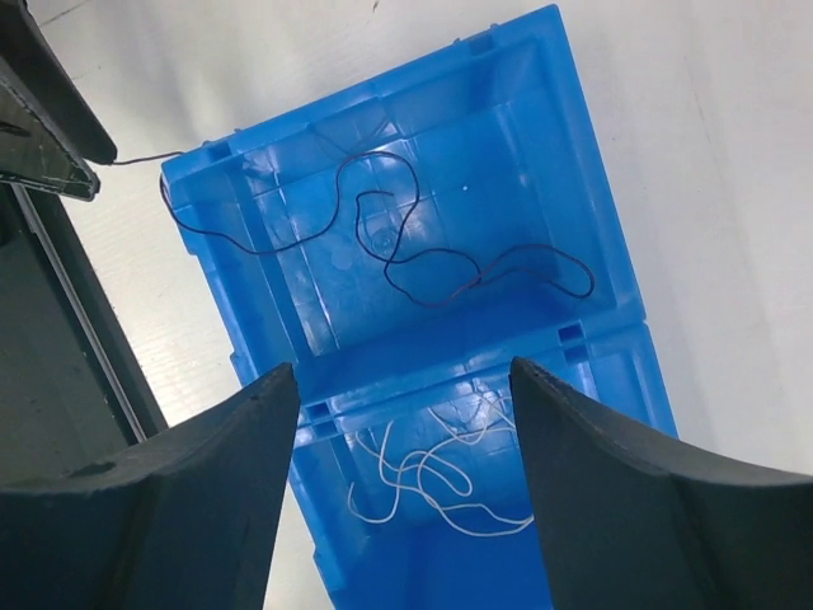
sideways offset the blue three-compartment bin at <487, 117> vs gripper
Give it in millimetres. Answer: 54 millimetres to the right
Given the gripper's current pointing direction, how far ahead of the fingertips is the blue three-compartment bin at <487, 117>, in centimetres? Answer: 22.6 centimetres
